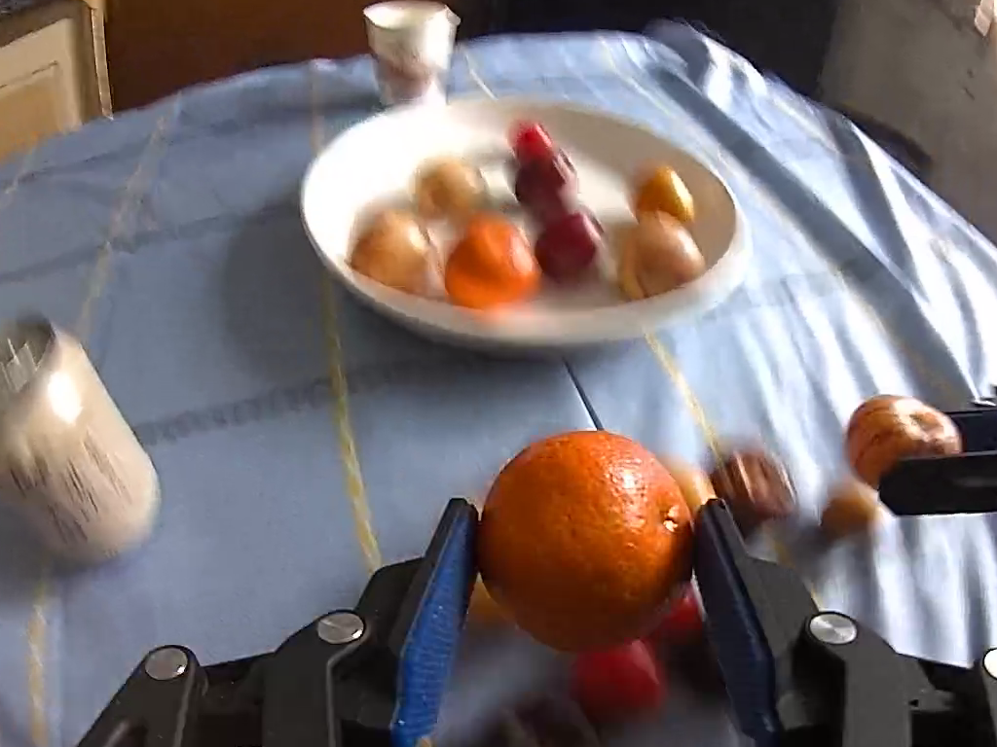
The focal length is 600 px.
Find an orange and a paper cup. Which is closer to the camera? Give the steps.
Orange: at (584, 523), depth ≈ 10.3 cm
Paper cup: at (411, 36), depth ≈ 41.4 cm
Depths: 10.3 < 41.4
Answer: orange
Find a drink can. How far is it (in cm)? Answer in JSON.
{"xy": [82, 492], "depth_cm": 15.3}
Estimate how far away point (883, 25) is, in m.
1.338
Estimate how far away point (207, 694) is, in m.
0.061
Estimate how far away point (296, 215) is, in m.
0.344
